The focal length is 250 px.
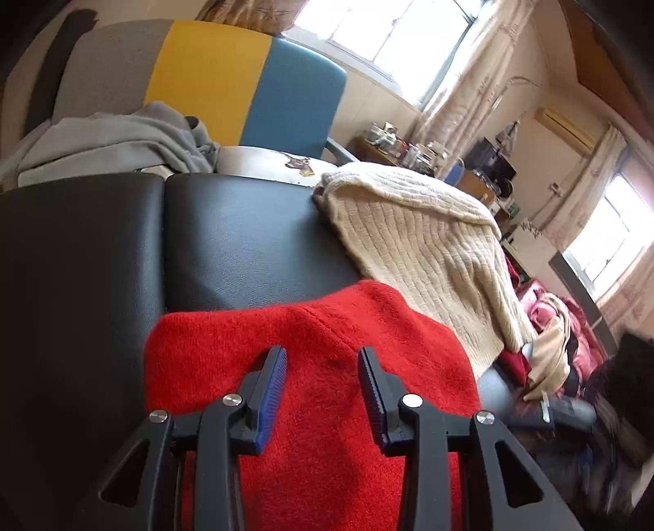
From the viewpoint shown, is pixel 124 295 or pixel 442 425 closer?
pixel 442 425

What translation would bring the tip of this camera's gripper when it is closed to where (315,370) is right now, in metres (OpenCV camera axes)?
(-0.003, 0.013, 0.003)

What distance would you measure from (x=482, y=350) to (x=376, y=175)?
0.334 meters

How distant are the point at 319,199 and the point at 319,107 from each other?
26.79 inches

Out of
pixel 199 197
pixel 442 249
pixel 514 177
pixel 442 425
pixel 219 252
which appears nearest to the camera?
pixel 442 425

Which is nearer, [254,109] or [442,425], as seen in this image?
[442,425]

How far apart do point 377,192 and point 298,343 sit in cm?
30.2

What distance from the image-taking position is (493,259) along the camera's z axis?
38.0 centimetres

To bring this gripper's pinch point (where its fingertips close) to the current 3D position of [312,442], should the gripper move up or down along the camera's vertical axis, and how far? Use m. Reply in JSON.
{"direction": "down", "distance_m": 0.042}

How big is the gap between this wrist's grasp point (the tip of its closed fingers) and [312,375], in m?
0.016

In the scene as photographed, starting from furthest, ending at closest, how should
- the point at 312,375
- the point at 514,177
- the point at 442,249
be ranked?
1. the point at 514,177
2. the point at 442,249
3. the point at 312,375

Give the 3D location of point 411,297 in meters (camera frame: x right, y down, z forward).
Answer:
(0.124, 0.019, 0.333)

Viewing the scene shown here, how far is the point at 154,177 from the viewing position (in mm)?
302

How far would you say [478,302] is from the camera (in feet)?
1.188

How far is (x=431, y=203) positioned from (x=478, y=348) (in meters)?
0.250

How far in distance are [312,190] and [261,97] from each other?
54.4 cm

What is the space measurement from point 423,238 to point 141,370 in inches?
16.46

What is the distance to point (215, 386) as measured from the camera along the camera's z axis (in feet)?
0.344

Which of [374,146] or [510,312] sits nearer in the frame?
[510,312]

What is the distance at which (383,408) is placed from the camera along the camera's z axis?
0.253ft

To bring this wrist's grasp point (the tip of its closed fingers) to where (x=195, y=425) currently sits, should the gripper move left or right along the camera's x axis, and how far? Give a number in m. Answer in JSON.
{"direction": "left", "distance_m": 0.042}

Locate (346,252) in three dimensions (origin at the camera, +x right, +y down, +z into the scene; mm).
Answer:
(36, -46, 364)

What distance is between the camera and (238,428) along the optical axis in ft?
0.224

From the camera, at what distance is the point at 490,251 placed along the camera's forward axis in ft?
1.256

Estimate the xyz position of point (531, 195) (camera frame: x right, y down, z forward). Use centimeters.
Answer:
(237.4, -100.5, 199.6)

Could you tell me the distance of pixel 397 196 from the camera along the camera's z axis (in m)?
0.375

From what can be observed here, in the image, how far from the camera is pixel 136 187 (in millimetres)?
268
